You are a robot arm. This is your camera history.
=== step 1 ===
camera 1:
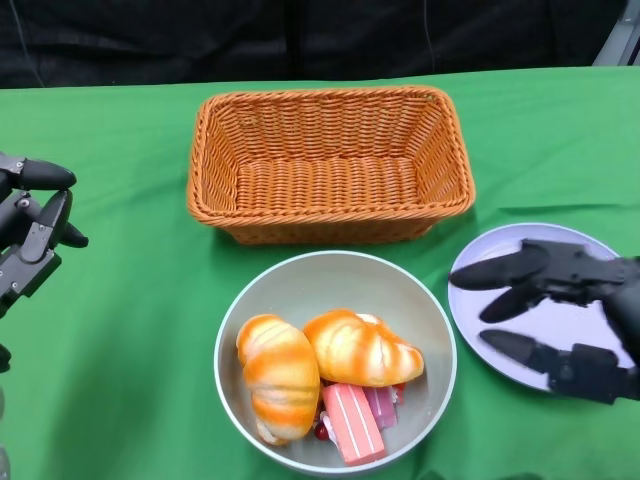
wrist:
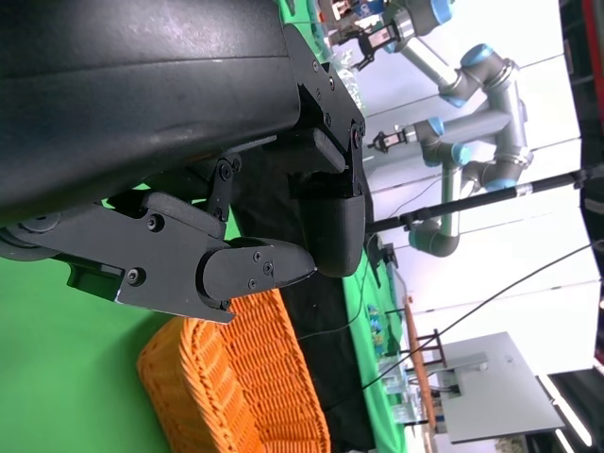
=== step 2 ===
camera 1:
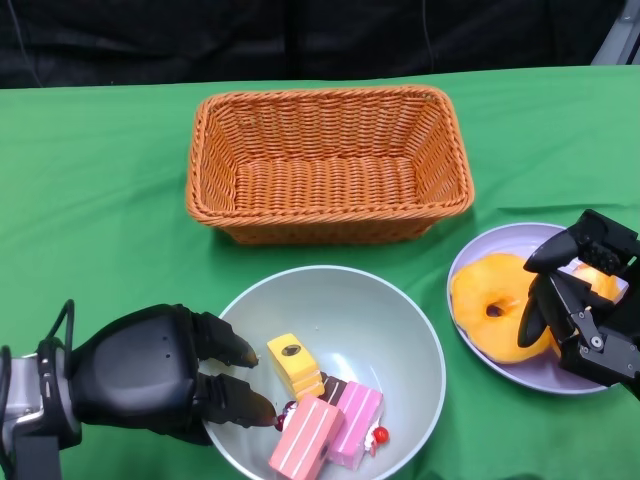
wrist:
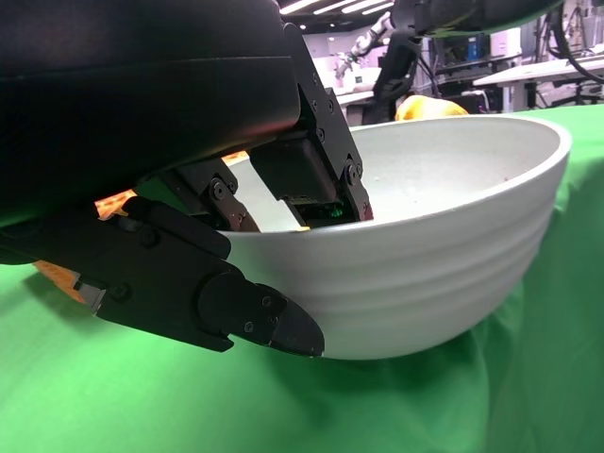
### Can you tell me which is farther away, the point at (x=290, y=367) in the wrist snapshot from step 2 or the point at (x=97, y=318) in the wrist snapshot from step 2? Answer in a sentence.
Of the point at (x=290, y=367) in the wrist snapshot from step 2 and the point at (x=97, y=318) in the wrist snapshot from step 2, the one farther from the camera is the point at (x=97, y=318) in the wrist snapshot from step 2.

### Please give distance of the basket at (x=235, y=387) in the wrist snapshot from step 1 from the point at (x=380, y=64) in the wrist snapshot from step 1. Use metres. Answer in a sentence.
The 3D distance between the basket at (x=235, y=387) in the wrist snapshot from step 1 and the point at (x=380, y=64) in the wrist snapshot from step 1 comes to 1.7 m.

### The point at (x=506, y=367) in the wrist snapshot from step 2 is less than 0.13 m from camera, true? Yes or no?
no

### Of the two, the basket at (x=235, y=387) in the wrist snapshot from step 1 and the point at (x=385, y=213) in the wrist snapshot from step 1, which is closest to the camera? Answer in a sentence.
Measured from the camera, the closer of the basket at (x=235, y=387) in the wrist snapshot from step 1 and the point at (x=385, y=213) in the wrist snapshot from step 1 is the basket at (x=235, y=387) in the wrist snapshot from step 1.

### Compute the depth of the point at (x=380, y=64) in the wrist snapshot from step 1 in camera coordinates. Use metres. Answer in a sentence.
The estimated depth of the point at (x=380, y=64) in the wrist snapshot from step 1 from the camera is 1.8 m.

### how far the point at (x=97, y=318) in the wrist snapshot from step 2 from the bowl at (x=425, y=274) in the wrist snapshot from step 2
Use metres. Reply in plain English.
Straight-line distance, the point at (x=97, y=318) in the wrist snapshot from step 2 to the bowl at (x=425, y=274) in the wrist snapshot from step 2: 0.3 m.

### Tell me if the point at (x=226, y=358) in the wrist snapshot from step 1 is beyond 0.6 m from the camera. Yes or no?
no

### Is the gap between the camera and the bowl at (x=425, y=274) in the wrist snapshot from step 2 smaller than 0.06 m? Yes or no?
no

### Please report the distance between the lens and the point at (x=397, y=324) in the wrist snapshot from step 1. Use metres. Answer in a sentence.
Along the camera's viewing axis, the point at (x=397, y=324) in the wrist snapshot from step 1 is 1.6 m out.

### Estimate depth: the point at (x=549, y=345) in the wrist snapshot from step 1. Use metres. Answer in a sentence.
The point at (x=549, y=345) in the wrist snapshot from step 1 sits 2.1 m from the camera.

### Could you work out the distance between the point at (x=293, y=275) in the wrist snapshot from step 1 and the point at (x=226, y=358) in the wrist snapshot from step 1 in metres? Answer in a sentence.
Taking depth into account, the point at (x=293, y=275) in the wrist snapshot from step 1 and the point at (x=226, y=358) in the wrist snapshot from step 1 are 0.4 m apart.

